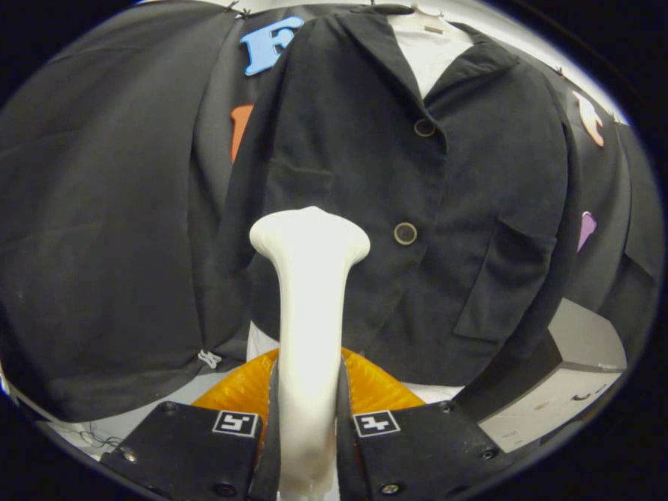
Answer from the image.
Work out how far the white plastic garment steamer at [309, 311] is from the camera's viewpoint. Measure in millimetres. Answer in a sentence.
The distance between the lens and the white plastic garment steamer at [309, 311] is 121 millimetres.
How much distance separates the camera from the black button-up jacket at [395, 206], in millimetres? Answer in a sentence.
Seen from the camera, the black button-up jacket at [395, 206] lies at a depth of 241 millimetres.
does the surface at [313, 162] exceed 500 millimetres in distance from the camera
Nope
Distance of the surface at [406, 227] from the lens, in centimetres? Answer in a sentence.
From the lens, the surface at [406, 227] is about 23.9 centimetres away.
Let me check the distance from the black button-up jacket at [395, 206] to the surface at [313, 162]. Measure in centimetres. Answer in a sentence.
Measured point to point, the black button-up jacket at [395, 206] and the surface at [313, 162] are 10.9 centimetres apart.
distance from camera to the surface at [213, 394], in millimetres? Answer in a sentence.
The surface at [213, 394] sits 74 millimetres from the camera.
